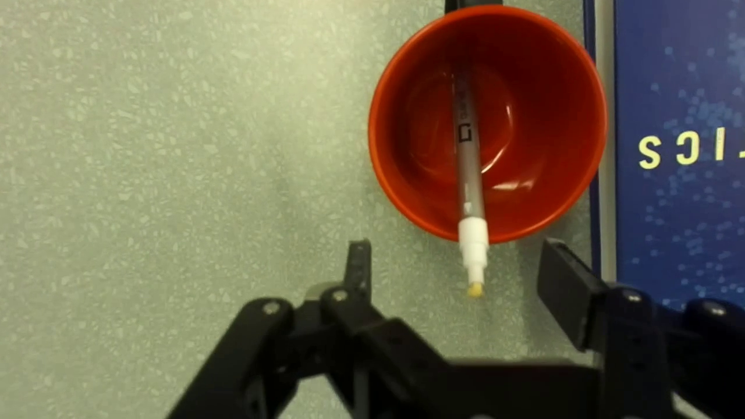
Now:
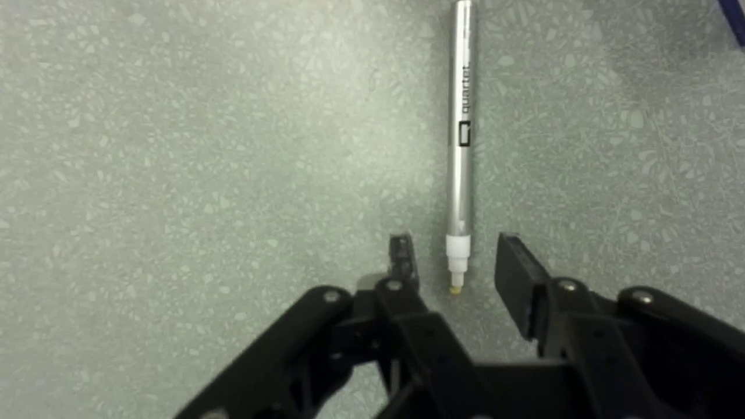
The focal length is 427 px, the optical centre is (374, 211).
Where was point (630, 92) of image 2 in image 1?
[526, 333]
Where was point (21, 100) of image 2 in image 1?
[84, 162]
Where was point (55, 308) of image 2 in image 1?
[43, 322]
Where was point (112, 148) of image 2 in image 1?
[149, 226]
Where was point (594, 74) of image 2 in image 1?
[510, 314]
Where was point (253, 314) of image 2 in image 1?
hidden
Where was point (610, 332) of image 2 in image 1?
on the gripper
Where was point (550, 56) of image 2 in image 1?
[488, 294]
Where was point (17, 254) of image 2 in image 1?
[25, 270]
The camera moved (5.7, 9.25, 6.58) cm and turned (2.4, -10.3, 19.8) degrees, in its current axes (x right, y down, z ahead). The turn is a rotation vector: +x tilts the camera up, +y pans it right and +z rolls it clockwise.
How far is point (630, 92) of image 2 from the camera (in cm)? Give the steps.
Same point in image 1: (526, 333)
Lens distortion: small
Corrected for the turn = (526, 333) rotated by (-2.4, 10.3, -19.8) degrees = (661, 286)
Disparity in y = 286 - 92 = 194 px
Pixels from centre = 286 - 211 = 75 px
Depth = (focal length * move down - pixels from centre * move ahead) / disparity = (427 * 9.25 - 75 * 6.58) / 194 = (3949.75 - 493.5) / 194 = 3456.25 / 194 = 17.8 cm
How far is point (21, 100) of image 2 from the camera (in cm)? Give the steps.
Same point in image 1: (84, 162)
Lens distortion: small
Corrected for the turn = (84, 162) rotated by (-2.4, 10.3, -19.8) degrees = (187, 263)
Disparity in x = 187 - 21 = 166 px
Pixels from centre = 187 - 374 = -187 px
Depth = (focal length * move right - pixels from centre * move ahead) / disparity = (427 * 5.7 - (-187) * 6.58) / 166 = (2433.9 - (-1230.46)) / 166 = 3664.36 / 166 = 22.1 cm
